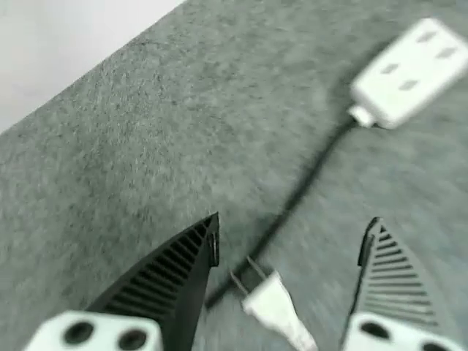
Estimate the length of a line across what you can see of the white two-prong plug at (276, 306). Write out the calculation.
Physical span ~ 2.0 cm
Edges: (256, 317), (291, 299)
Span in pixels = sqrt((291 - 256)**2 + (317 - 299)**2) = 39 px
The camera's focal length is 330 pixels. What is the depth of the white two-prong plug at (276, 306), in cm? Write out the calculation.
Depth = focal length * physical span / span in pixels = 330 * 2.0 / 39 = 16.9 cm
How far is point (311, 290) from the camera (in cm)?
16.4
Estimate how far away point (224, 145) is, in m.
0.20
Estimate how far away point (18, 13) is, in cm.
18.6
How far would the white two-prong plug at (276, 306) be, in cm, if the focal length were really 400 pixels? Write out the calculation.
Depth = focal length * physical span / span in pixels = 400 * 2.0 / 39 = 20.5 cm
